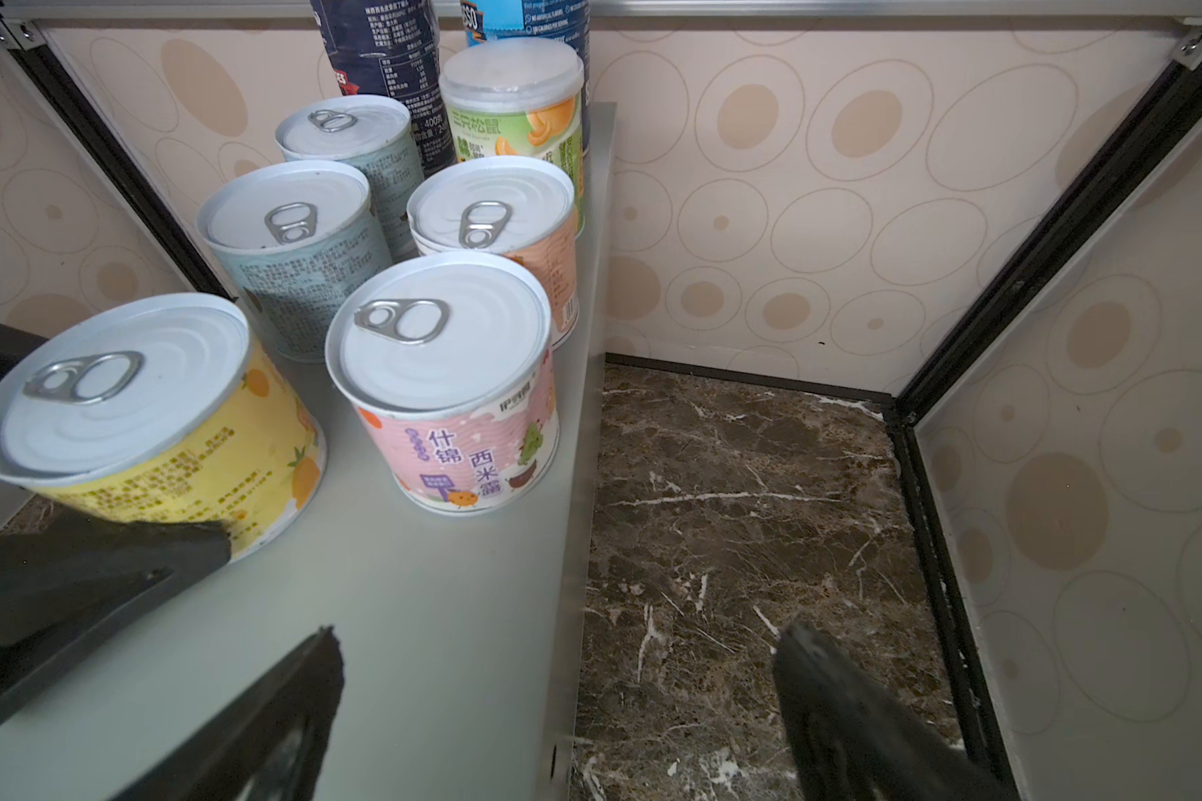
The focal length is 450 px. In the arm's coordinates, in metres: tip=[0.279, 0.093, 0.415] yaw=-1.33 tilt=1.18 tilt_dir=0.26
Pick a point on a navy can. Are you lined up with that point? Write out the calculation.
Navy can: pixel (380, 37)
Where the gripper would land if lowered vertically: (581, 775)
Offset right in the picture ≈ -0.104 m
Offset up in the picture ≈ 0.314 m
Picture right, in the arm's axes = (cos(yaw), sin(yaw)) = (cos(-1.33), sin(-1.33)) = (0.238, -0.971)
Picture up, in the arm's axes = (-sin(yaw), cos(yaw)) = (0.971, 0.238)
Move = offset right · picture right + offset up · picture up = -0.104 · (0.238, -0.971) + 0.314 · (0.971, 0.238) = (0.280, 0.176) m
Target = tip + move = (0.279, 0.093) + (0.280, 0.176) = (0.559, 0.269) m
Distance to move = √(0.280² + 0.176²) = 0.331 m
Lined up (within 0.02 m)? 0.331 ≥ 0.02, so no
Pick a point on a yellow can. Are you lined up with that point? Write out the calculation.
Yellow can: pixel (149, 418)
Where the gripper would land if lowered vertically: (581, 775)
Offset right in the picture ≈ -0.119 m
Offset up in the picture ≈ 0.060 m
Picture right, in the arm's axes = (cos(yaw), sin(yaw)) = (cos(-1.33), sin(-1.33)) = (0.238, -0.971)
Picture up, in the arm's axes = (-sin(yaw), cos(yaw)) = (0.971, 0.238)
Move = offset right · picture right + offset up · picture up = -0.119 · (0.238, -0.971) + 0.060 · (0.971, 0.238) = (0.030, 0.130) m
Target = tip + move = (0.279, 0.093) + (0.030, 0.130) = (0.309, 0.223) m
Distance to move = √(0.030² + 0.130²) = 0.133 m
Lined up (within 0.02 m)? 0.133 ≥ 0.02, so no
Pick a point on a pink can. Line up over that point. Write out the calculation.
Pink can: pixel (438, 354)
Where the gripper would land if lowered vertically: (581, 775)
Offset right in the picture ≈ -0.037 m
Offset up in the picture ≈ 0.081 m
Picture right, in the arm's axes = (cos(yaw), sin(yaw)) = (cos(-1.33), sin(-1.33)) = (0.238, -0.971)
Picture up, in the arm's axes = (-sin(yaw), cos(yaw)) = (0.971, 0.238)
Move = offset right · picture right + offset up · picture up = -0.037 · (0.238, -0.971) + 0.081 · (0.971, 0.238) = (0.070, 0.055) m
Target = tip + move = (0.279, 0.093) + (0.070, 0.055) = (0.349, 0.148) m
Distance to move = √(0.070² + 0.055²) = 0.089 m
Already lined up (within 0.02 m)? 0.089 ≥ 0.02, so no
